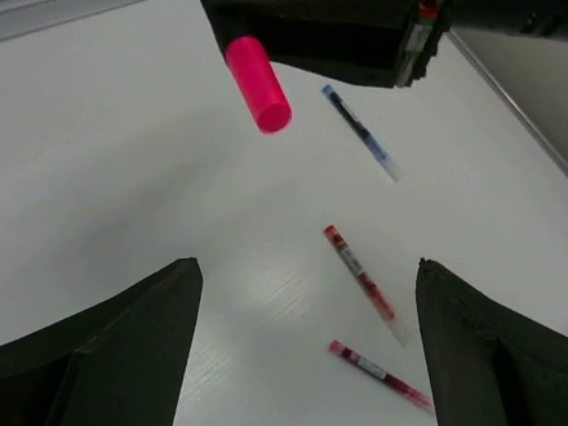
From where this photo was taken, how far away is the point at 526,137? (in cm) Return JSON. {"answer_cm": 71.1}
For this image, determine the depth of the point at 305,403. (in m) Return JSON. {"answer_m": 0.439}
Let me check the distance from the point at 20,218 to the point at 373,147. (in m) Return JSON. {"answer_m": 0.367}
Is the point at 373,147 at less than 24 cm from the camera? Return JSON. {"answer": false}
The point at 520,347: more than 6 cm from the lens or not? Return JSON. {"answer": true}
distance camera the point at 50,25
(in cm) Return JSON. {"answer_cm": 50.8}
